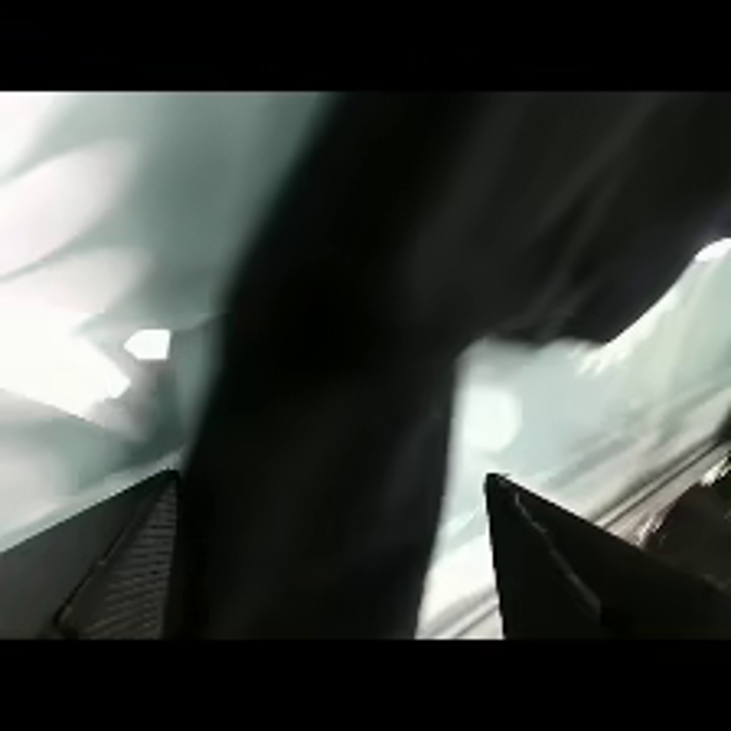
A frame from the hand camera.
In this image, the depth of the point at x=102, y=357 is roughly 143 mm.
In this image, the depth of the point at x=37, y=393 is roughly 138 mm.
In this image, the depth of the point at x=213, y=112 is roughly 135 mm.
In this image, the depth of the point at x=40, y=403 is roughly 139 mm.
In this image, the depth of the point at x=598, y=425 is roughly 339 mm.
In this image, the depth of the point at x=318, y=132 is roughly 148 mm.
